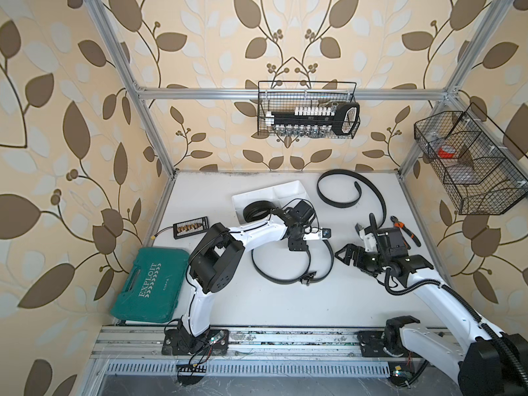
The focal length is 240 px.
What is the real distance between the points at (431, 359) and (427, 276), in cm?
18.5
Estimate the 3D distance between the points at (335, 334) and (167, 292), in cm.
56.5
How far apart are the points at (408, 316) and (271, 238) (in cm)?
45.8
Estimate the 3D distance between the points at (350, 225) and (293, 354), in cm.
53.2
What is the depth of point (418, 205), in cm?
115.7
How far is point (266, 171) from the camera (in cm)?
125.9
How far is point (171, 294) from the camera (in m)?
0.806
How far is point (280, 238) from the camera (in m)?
0.674
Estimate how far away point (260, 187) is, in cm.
107.1
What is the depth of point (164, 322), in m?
0.788
